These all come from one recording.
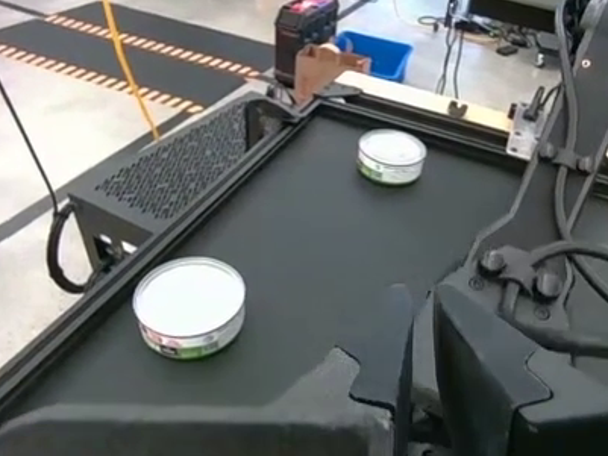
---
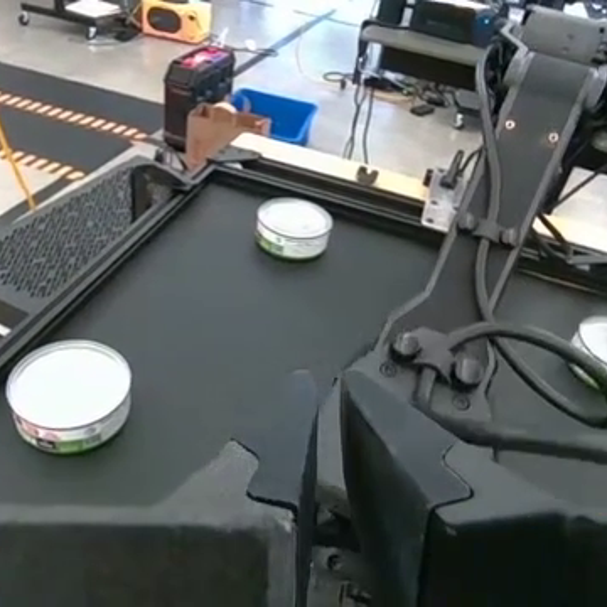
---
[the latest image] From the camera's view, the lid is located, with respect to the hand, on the left.
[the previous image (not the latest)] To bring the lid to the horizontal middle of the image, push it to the right.
